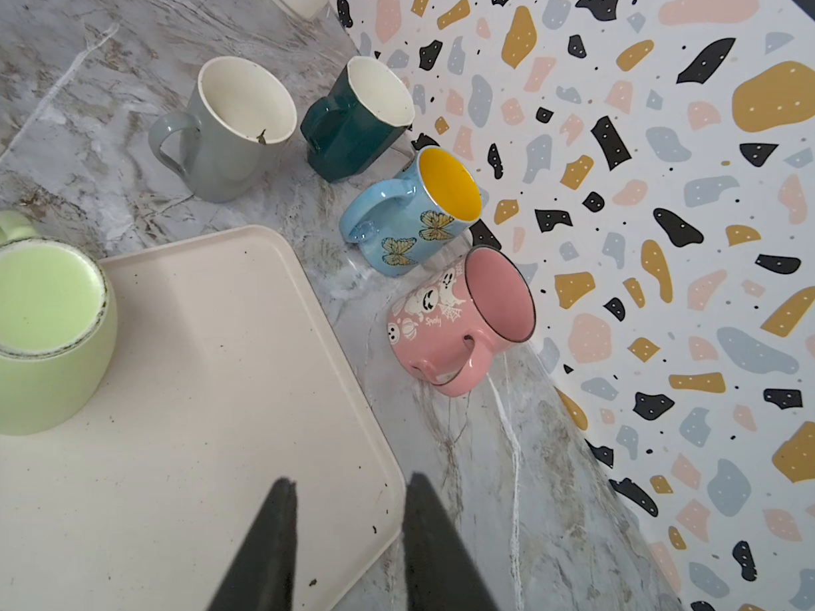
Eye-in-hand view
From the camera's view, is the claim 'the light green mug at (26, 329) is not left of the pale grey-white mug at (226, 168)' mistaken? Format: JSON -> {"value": "yes"}
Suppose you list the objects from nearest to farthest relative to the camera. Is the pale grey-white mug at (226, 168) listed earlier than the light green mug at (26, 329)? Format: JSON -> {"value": "no"}
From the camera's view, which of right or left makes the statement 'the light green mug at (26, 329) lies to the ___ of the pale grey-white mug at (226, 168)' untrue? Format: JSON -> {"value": "right"}
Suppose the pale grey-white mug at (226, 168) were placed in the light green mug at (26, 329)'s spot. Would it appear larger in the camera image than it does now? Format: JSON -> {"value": "yes"}
